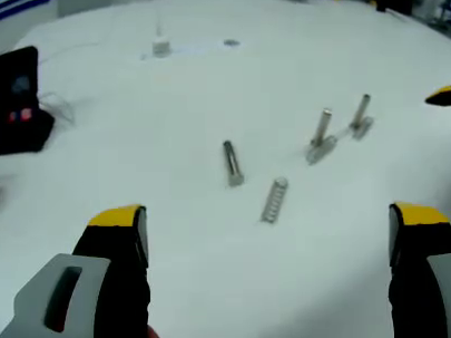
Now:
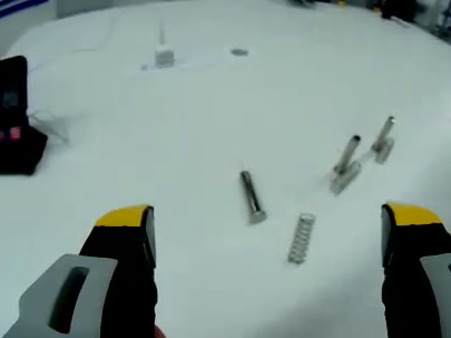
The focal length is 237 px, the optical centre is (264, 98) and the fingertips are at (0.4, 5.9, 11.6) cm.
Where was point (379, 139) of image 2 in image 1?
[357, 117]
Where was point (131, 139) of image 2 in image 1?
[130, 119]
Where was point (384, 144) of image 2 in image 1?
[363, 122]
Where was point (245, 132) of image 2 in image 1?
[231, 110]
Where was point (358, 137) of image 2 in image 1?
[328, 113]
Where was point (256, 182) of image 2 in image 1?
[237, 150]
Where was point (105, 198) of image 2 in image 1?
[105, 175]
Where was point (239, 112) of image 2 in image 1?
[228, 93]
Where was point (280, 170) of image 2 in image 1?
[260, 141]
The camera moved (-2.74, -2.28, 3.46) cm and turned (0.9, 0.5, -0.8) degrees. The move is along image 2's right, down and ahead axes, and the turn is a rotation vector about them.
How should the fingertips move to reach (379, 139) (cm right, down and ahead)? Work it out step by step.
In image 1: (357, 117)
Lens distortion: too large to triangulate
Depth ≈ 30.6 cm
Right of the camera ≈ 16.4 cm
Down from the camera ≈ 5.9 cm
Offset = (right, down, depth) - fingertips = (16.4, 5.9, 30.6) - (0.4, 5.9, 11.6) = (16.0, 0.0, 19.0) cm
Is that point where the fingertips would close? no
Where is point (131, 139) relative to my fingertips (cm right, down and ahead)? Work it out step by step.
In image 1: (130, 119)
Lens distortion: too large to triangulate
Depth ≈ 26.5 cm
Right of the camera ≈ -16.9 cm
Down from the camera ≈ 5.3 cm
Offset = (right, down, depth) - fingertips = (-16.9, 5.3, 26.5) - (0.4, 5.9, 11.6) = (-17.3, -0.6, 14.9) cm
Is that point where the fingertips would close? no
